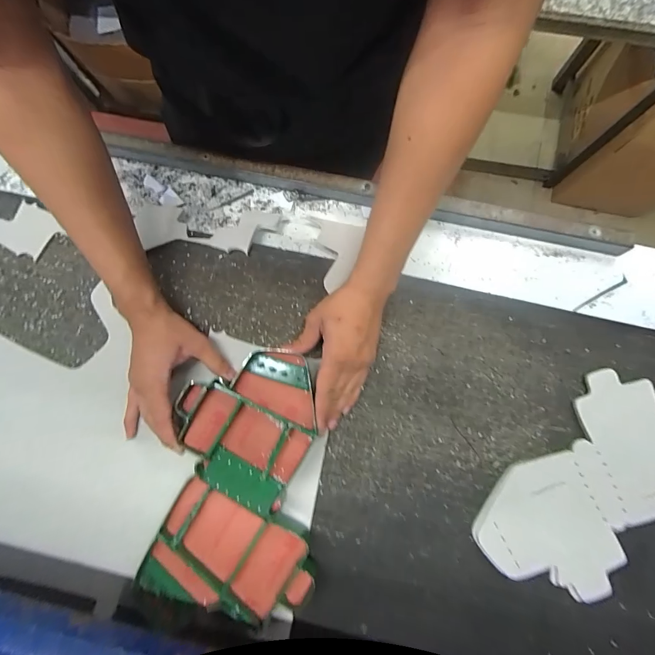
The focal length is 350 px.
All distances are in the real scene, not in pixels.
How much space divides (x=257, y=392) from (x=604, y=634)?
1.497ft

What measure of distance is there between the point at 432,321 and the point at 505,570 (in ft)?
0.934

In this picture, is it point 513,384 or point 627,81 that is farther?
point 627,81

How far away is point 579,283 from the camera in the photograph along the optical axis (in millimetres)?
460

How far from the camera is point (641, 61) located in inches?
43.36

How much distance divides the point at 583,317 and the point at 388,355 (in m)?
0.253

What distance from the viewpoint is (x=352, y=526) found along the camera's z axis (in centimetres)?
39.3

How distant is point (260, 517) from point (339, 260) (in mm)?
311

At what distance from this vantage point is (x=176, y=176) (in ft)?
1.625

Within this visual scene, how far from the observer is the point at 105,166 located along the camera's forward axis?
33.8 centimetres

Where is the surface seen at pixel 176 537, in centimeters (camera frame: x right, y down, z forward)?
(-15.6, 21.7, 35.8)

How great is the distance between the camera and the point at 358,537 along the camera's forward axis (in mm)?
391

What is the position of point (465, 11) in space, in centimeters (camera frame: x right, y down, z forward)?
(9.8, -22.4, 24.6)

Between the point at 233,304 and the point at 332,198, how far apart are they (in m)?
0.202

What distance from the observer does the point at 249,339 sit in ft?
1.402

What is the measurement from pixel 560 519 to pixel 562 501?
1.9 centimetres

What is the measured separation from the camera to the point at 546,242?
46.7 cm

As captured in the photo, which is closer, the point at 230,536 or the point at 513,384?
the point at 230,536

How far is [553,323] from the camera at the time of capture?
1.414ft

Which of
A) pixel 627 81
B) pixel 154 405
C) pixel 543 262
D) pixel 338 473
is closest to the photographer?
pixel 154 405

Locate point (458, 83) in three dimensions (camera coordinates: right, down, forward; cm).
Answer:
(10.1, -18.7, 26.5)

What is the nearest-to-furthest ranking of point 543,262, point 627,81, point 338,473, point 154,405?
point 154,405 → point 338,473 → point 543,262 → point 627,81

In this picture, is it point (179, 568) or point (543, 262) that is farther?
point (543, 262)
